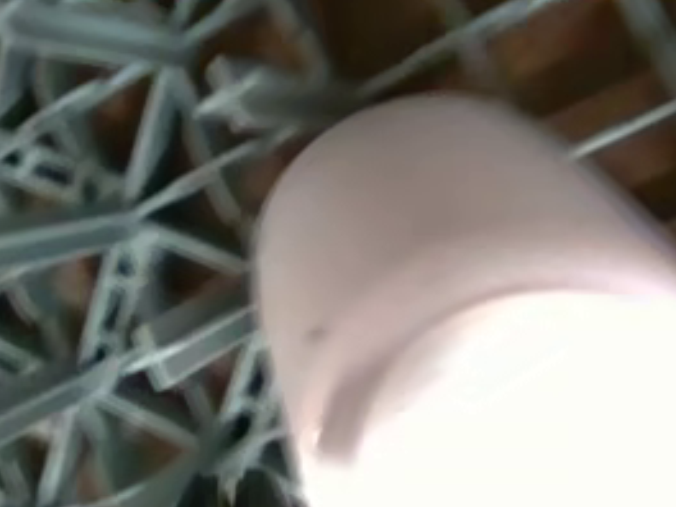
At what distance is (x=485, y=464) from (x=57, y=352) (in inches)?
6.78

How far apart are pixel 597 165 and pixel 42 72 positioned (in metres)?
0.158

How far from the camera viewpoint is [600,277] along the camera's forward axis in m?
0.116

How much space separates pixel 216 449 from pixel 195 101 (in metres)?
0.100

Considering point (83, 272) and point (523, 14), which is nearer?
point (523, 14)

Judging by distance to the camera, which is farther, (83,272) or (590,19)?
(83,272)

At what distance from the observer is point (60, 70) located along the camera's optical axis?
0.240 m

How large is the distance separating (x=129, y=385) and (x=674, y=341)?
17.5 cm

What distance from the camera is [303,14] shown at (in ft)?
0.728

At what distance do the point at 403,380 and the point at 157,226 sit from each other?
0.451 ft

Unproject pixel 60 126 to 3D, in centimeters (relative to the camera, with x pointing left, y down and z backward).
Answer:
(8.4, -3.8, -24.1)

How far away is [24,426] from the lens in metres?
0.222

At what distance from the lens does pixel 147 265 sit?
0.241 metres

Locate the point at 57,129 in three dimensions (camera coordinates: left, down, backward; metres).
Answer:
(0.085, -0.037, -0.242)

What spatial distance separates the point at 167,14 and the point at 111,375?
0.109 meters

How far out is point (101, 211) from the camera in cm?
22.7

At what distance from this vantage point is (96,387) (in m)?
0.250

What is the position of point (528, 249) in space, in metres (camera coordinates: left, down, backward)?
(-0.026, -0.001, -0.119)

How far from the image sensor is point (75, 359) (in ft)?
0.824

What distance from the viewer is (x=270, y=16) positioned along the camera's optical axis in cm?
22.3
